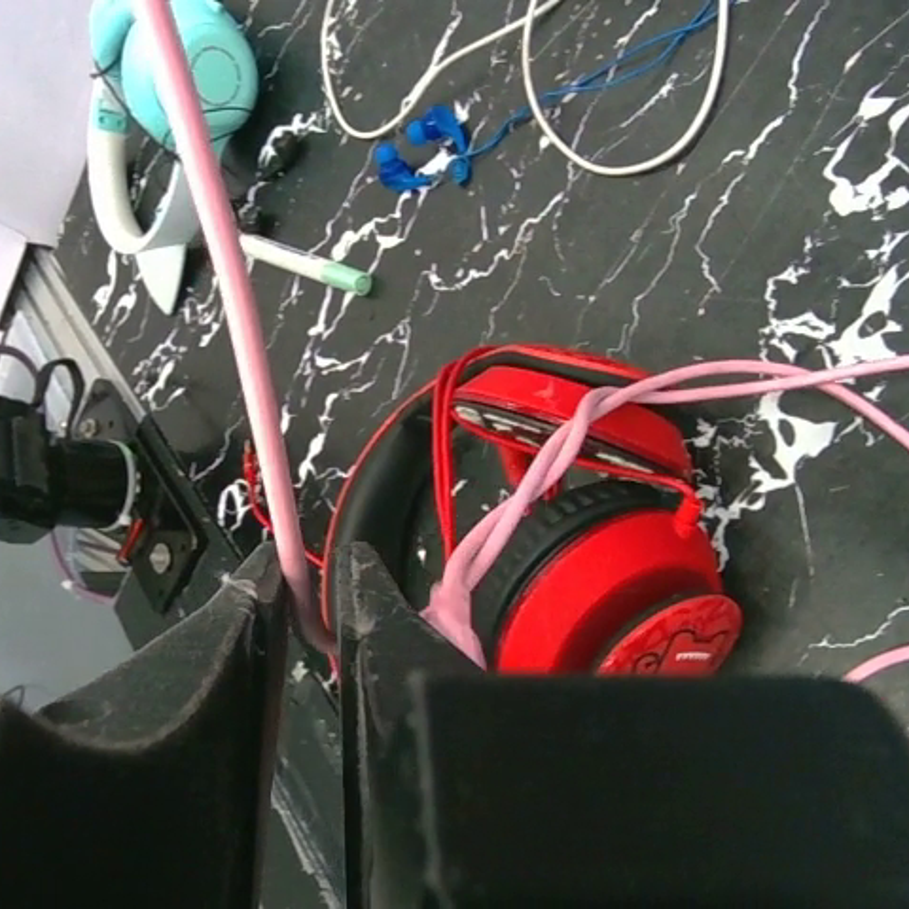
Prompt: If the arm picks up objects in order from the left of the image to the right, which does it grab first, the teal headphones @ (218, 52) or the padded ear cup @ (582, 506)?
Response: the teal headphones

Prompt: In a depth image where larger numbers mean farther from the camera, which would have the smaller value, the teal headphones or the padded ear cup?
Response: the padded ear cup

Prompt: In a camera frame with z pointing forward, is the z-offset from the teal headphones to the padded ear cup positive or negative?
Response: negative

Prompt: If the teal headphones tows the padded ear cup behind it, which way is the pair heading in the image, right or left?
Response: left

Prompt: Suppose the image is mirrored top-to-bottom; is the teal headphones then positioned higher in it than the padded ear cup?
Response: no

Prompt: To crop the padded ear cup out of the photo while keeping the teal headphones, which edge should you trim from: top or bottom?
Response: bottom

